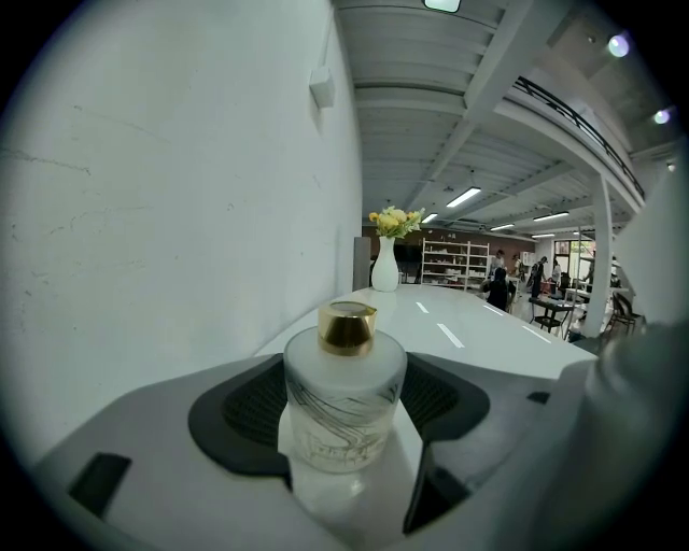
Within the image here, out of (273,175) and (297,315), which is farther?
(297,315)

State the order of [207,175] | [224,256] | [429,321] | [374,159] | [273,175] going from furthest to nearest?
1. [374,159]
2. [429,321]
3. [273,175]
4. [224,256]
5. [207,175]

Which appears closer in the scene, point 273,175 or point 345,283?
point 273,175

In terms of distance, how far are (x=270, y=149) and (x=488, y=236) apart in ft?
20.52

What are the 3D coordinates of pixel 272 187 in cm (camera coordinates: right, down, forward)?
(-10.3, -12.8, 20.7)

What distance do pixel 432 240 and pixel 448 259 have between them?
2.544ft

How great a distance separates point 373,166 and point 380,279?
9.879 ft

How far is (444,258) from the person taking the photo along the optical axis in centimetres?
441.1

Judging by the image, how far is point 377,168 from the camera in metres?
2.79

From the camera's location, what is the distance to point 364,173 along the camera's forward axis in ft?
9.91

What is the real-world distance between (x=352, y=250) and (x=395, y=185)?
3.01 metres

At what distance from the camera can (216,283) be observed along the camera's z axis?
0.13 m

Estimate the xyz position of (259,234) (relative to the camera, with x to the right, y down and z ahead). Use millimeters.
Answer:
(-109, -54, 193)

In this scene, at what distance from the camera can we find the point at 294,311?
0.31 meters

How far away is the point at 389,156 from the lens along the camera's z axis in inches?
93.18

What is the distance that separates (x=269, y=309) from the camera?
22.4 cm

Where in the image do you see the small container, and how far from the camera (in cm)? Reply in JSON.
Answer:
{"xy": [342, 400], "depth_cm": 6.0}

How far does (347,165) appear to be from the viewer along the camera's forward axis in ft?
2.75
